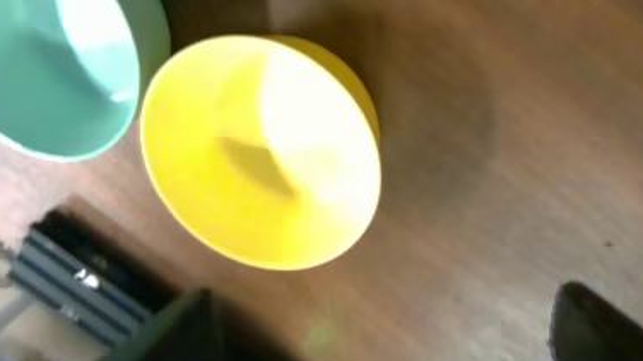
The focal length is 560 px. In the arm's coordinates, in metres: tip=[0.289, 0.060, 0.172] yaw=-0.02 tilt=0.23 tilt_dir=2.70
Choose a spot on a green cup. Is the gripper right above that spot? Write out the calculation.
Green cup: at (43, 21)
Going straight down, the gripper lands at: (472, 54)
Offset right in the picture ≈ -0.236 m
Offset up in the picture ≈ 0.005 m
Picture right, in the arm's axes = (cos(yaw), sin(yaw)) = (cos(-0.02), sin(-0.02)) = (1.000, -0.020)
Picture up, in the arm's axes = (-sin(yaw), cos(yaw)) = (0.020, 1.000)
Move = offset right · picture right + offset up · picture up = -0.236 · (1.000, -0.020) + 0.005 · (0.020, 1.000) = (-0.236, 0.010) m
Goal = tip + move = (0.289, 0.060) + (-0.236, 0.010) = (0.053, 0.070) m
Length of the move = √((-0.236)² + 0.010²) = 0.236 m
Lined up (within 0.02 m)? 0.236 ≥ 0.02, so no
